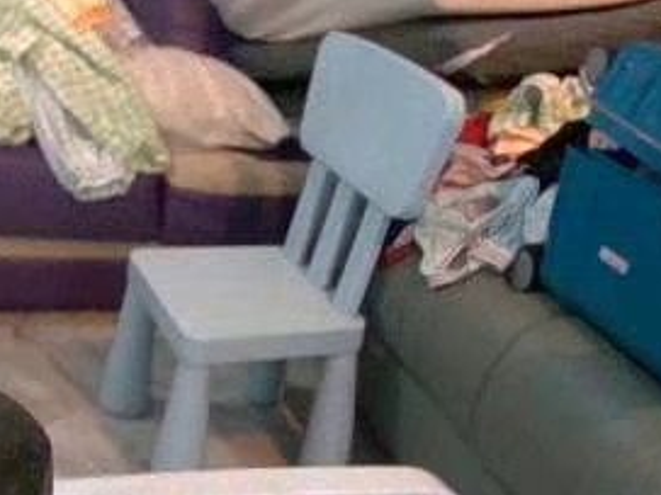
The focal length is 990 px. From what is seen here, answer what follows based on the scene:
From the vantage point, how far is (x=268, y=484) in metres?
0.414

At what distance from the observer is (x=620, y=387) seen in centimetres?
105.4

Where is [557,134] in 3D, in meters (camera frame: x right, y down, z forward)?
(0.307, -0.148, 1.372)

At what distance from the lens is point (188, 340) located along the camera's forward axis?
4.215ft

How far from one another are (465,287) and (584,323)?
7.35 inches

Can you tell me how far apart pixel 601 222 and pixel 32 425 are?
1.093m

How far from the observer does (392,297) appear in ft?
4.584

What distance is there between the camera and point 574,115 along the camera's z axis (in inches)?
55.35

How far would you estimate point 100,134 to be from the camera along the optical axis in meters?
1.710

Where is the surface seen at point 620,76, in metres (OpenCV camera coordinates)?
(0.323, -0.186, 1.142)

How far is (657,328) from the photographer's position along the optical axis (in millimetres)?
1046

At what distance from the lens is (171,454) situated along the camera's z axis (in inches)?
53.29

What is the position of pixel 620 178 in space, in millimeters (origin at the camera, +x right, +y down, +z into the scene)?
(319, -73, 1111)

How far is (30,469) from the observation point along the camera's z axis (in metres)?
0.091
